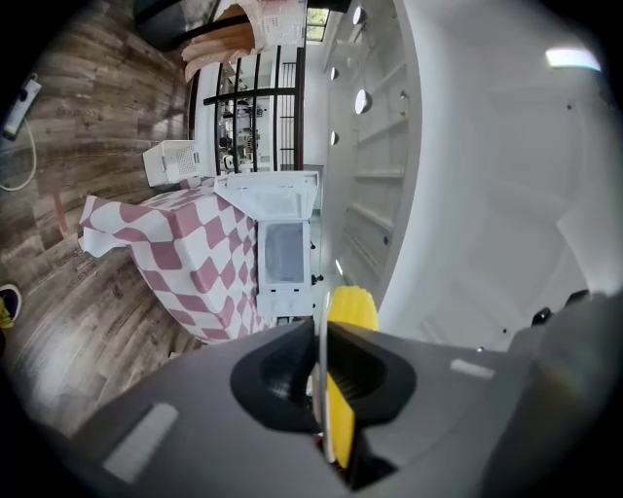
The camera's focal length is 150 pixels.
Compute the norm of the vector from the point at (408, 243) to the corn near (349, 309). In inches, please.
approx. 72.3 inches

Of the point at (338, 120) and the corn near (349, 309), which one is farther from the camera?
the point at (338, 120)

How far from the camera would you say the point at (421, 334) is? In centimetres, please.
approx. 253.6 centimetres

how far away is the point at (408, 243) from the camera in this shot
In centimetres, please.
approx. 159.0 centimetres

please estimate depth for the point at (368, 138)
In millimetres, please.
approx. 3908 millimetres

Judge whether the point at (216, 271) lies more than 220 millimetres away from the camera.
yep

